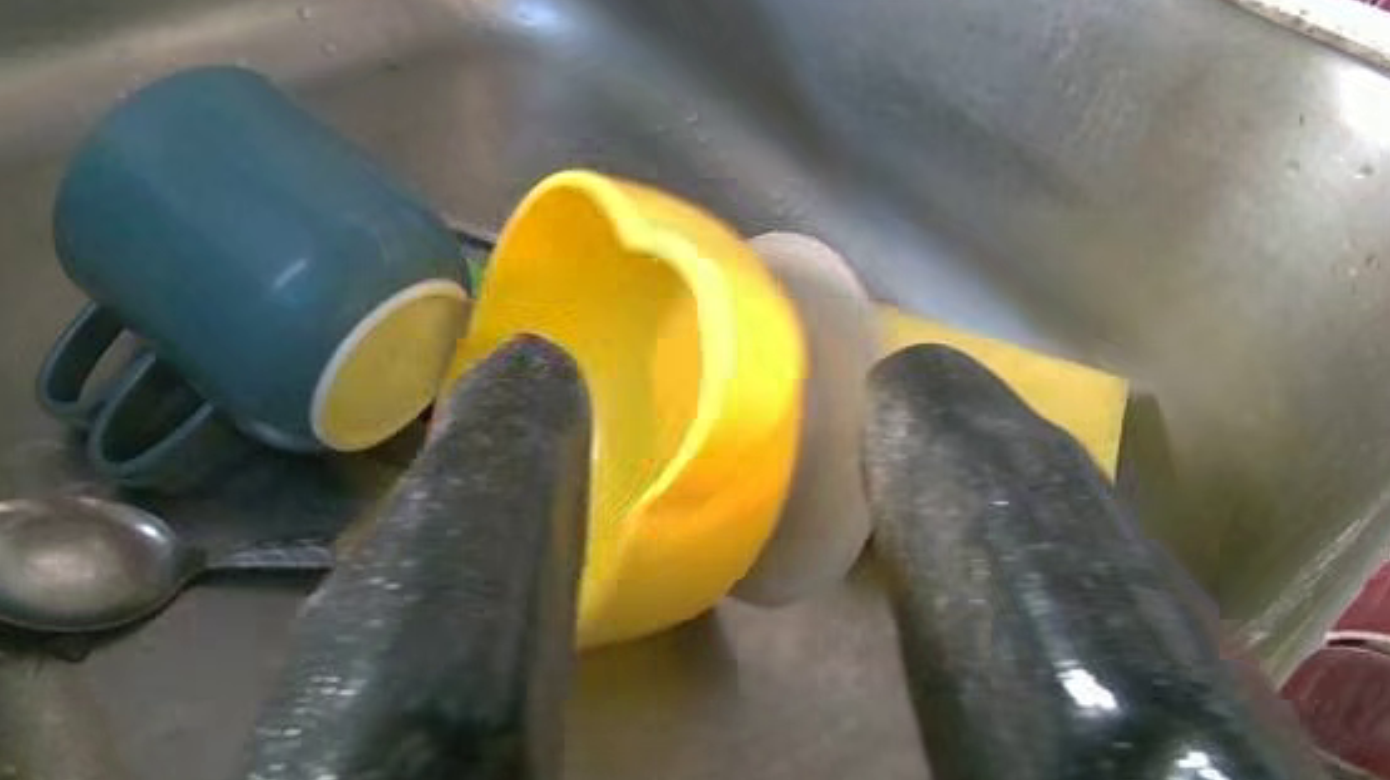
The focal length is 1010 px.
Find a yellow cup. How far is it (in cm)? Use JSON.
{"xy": [671, 487], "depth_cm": 19.3}
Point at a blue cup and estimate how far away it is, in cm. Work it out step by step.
Pixel: (287, 289)
Endpoints: (62, 264), (467, 304)
Size in the image = √((467 - 62)² + (304 - 264)²) = 407 px
Real size ≈ 10.8 cm
Depth = focal length × real size / size in the image = 1010 × 10.8 / 407 = 26.8 cm
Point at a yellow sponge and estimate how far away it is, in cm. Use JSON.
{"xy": [1077, 400], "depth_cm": 28.2}
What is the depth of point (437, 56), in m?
0.420
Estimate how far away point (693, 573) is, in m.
0.210
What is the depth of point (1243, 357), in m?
0.249
